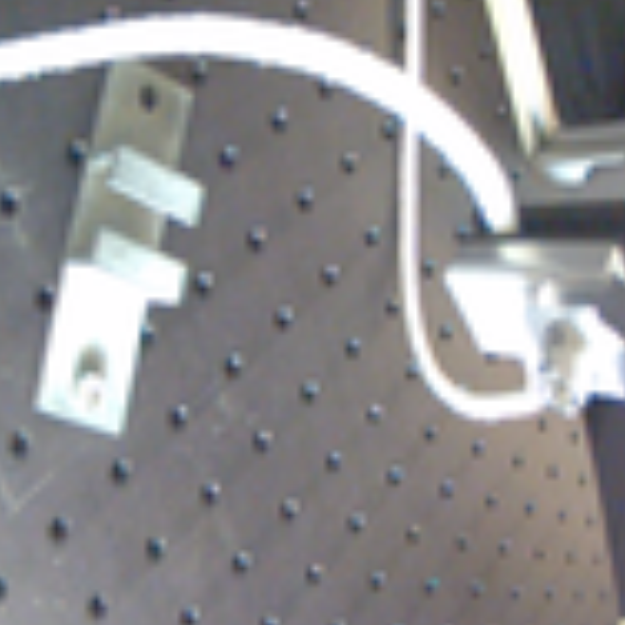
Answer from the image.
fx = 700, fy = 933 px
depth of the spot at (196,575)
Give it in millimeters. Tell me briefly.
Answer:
243 mm.
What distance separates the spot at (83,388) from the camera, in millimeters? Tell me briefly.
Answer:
210 mm.
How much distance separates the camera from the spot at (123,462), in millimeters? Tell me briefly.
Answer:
227 mm, roughly.
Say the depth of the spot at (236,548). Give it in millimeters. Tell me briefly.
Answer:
253 mm or so.
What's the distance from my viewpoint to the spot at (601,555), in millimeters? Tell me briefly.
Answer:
Estimated at 419 mm.
